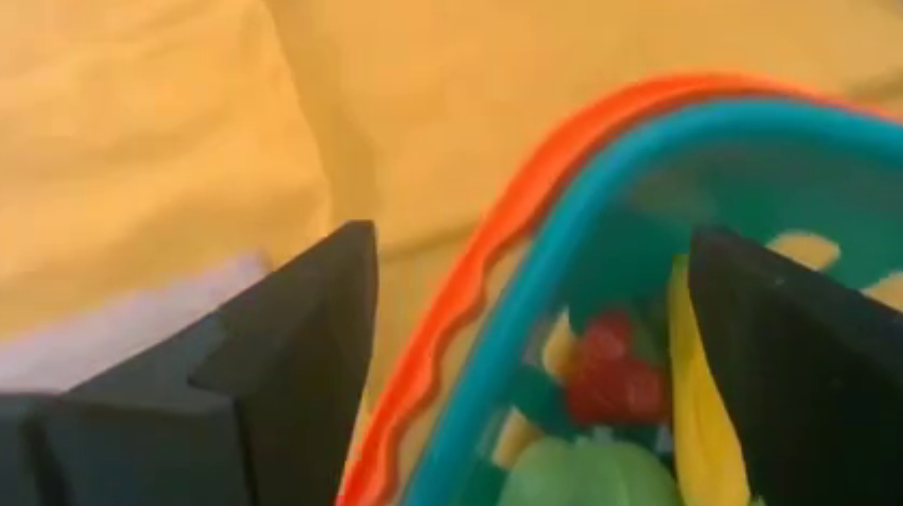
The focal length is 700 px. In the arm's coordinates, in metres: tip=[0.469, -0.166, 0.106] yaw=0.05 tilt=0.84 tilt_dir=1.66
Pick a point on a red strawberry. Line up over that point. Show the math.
Red strawberry: pixel (602, 403)
Going straight down, the gripper lands at: (515, 388)
Offset right in the picture ≈ 0.021 m
Offset up in the picture ≈ -0.008 m
Picture right, in the arm's axes = (cos(yaw), sin(yaw)) = (cos(0.05), sin(0.05)) = (0.999, 0.050)
Picture up, in the arm's axes = (-sin(yaw), cos(yaw)) = (-0.050, 0.999)
Move = offset right × picture right + offset up × picture up = 0.021 × (0.999, 0.050) + (-0.008) × (-0.050, 0.999) = (0.021, -0.007) m
Goal = tip + move = (0.469, -0.166) + (0.021, -0.007) = (0.490, -0.173) m
Distance to move = √(0.021² + (-0.007)²) = 0.022 m
Already lined up (within 0.02 m)? 0.022 ≥ 0.02, so no
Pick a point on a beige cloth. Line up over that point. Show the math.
Beige cloth: pixel (203, 11)
Going straight down, the gripper lands at: (515, 388)
Offset right in the picture ≈ -0.112 m
Offset up in the picture ≈ 0.135 m
Picture right, in the arm's axes = (cos(yaw), sin(yaw)) = (cos(0.05), sin(0.05)) = (0.999, 0.050)
Picture up, in the arm's axes = (-sin(yaw), cos(yaw)) = (-0.050, 0.999)
Move = offset right × picture right + offset up × picture up = -0.112 × (0.999, 0.050) + 0.135 × (-0.050, 0.999) = (-0.119, 0.129) m
Goal = tip + move = (0.469, -0.166) + (-0.119, 0.129) = (0.350, -0.037) m
Distance to move = √((-0.119)² + 0.129²) = 0.176 m
Already lined up (within 0.02 m)? 0.176 ≥ 0.02, so no
